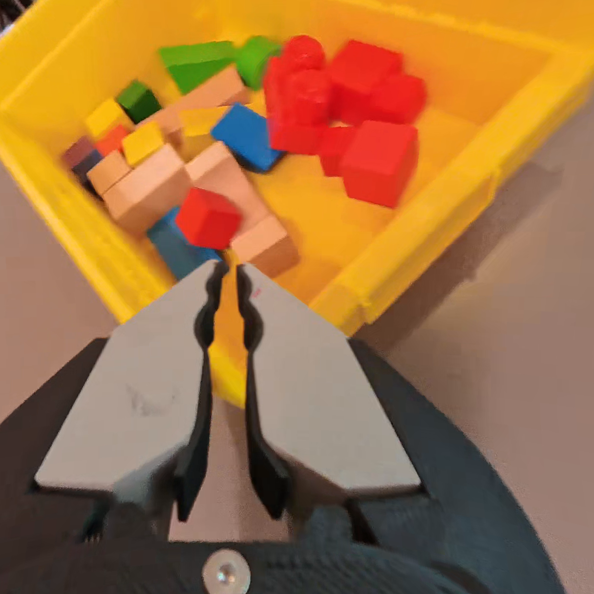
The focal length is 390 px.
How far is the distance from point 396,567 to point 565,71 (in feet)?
0.640

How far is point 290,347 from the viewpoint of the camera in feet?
0.310

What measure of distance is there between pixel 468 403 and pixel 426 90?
165mm

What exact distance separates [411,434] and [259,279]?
0.204 ft

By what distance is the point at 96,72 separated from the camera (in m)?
0.274

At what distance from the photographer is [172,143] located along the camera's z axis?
0.891 feet

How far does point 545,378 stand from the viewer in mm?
189

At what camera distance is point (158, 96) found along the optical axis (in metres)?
0.310

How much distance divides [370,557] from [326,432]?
0.076ft

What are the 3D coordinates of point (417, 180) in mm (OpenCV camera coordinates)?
(60, -63, 228)

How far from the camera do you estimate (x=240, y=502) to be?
193 mm

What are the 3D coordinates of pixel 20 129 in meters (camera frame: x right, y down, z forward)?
(-0.200, -0.121, 0.251)

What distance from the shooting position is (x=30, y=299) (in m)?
0.281

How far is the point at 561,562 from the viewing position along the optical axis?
16.4 cm

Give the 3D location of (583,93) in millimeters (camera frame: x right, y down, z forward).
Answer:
(113, -83, 185)

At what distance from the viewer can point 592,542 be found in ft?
0.541
